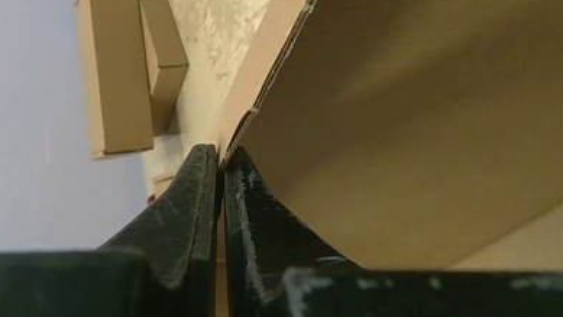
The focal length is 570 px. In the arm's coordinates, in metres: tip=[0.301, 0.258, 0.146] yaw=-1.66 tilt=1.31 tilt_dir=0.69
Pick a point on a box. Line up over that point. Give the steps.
Box: pixel (478, 25)
Spot straight below the gripper: (354, 147)
Gap right in the image ≈ 0.035 m
Gap up in the image ≈ 0.035 m
Image right, in the arm's axes = (cos(yaw), sin(yaw)) = (cos(-1.66), sin(-1.66)) = (-0.089, -0.996)
Image up, in the arm's axes = (-sin(yaw), cos(yaw)) = (0.996, -0.089)
Move = gap right × image right + gap up × image up = 0.035 × (-0.089, -0.996) + 0.035 × (0.996, -0.089) = (0.032, -0.038) m
Target = tip + move = (0.301, 0.258) + (0.032, -0.038) = (0.333, 0.220) m
Length of the move = √(0.032² + (-0.038)²) = 0.050 m
Lined up to begin with (within 0.02 m)? 0.050 ≥ 0.02, so no
